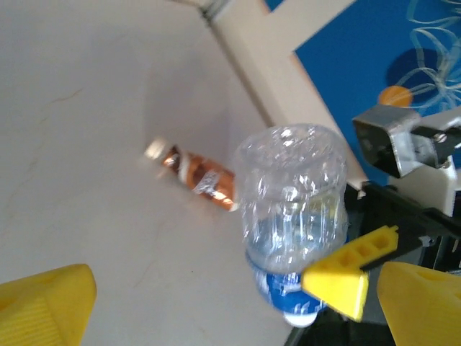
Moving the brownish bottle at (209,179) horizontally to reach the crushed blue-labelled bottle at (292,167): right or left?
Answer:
right
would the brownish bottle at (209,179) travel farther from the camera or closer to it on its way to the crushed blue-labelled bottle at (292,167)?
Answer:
closer
